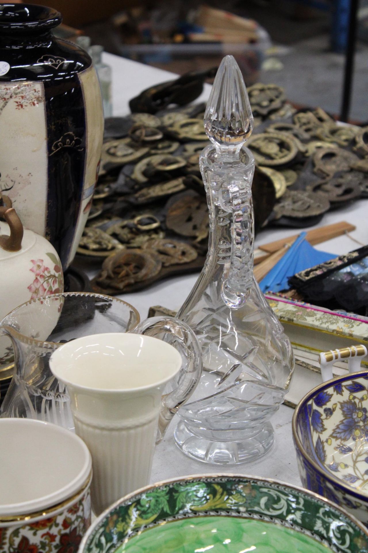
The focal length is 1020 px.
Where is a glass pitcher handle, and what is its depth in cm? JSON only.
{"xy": [187, 366], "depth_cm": 77.9}
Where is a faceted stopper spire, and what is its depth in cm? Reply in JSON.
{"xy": [228, 106], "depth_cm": 81.5}
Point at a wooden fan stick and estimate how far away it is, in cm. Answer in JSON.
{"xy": [287, 243], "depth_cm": 124.3}
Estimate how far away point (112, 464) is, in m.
0.737
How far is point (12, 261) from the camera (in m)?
0.897
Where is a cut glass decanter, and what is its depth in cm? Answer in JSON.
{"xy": [233, 299], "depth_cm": 85.3}
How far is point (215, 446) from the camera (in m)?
0.868
